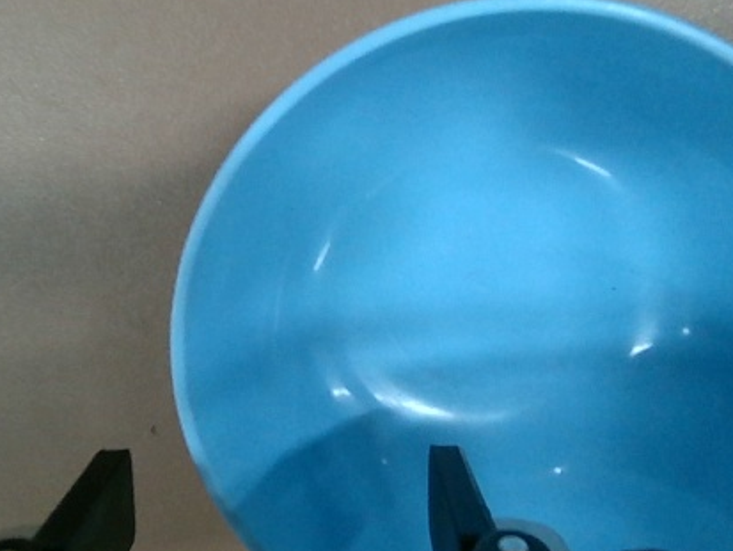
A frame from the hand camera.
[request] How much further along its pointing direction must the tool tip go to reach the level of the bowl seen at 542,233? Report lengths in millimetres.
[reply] 10
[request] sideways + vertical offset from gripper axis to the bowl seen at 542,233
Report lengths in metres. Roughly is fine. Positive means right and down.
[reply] (+0.06, -0.06)
